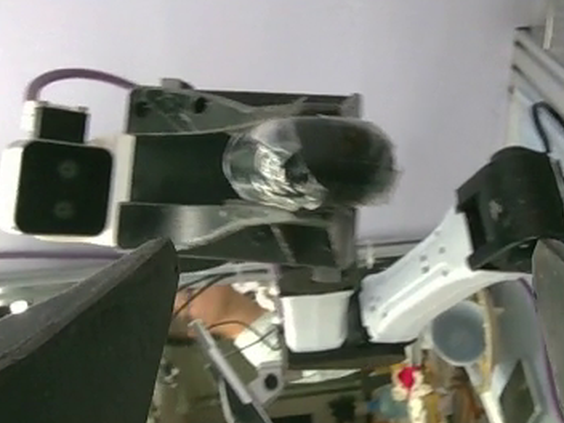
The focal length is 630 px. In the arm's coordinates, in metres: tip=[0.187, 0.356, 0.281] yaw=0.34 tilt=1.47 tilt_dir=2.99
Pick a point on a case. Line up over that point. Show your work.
Case: pixel (319, 165)
Spot straight below the gripper: right of the picture
Gap right in the picture ≈ -0.017 m
Gap up in the picture ≈ 0.013 m
Picture right, in the arm's axes = (cos(yaw), sin(yaw)) = (cos(0.34), sin(0.34)) = (0.943, 0.333)
Picture up, in the arm's axes = (-sin(yaw), cos(yaw)) = (-0.333, 0.943)
Move = gap right · picture right + gap up · picture up = -0.017 · (0.943, 0.333) + 0.013 · (-0.333, 0.943) = (-0.020, 0.007) m
New position = tip + move = (0.187, 0.356) + (-0.020, 0.007) = (0.167, 0.363) m
Length of the move = √((-0.020)² + 0.007²) = 0.021 m
Already lined up (within 0.02 m)? 0.021 ≥ 0.02, so no
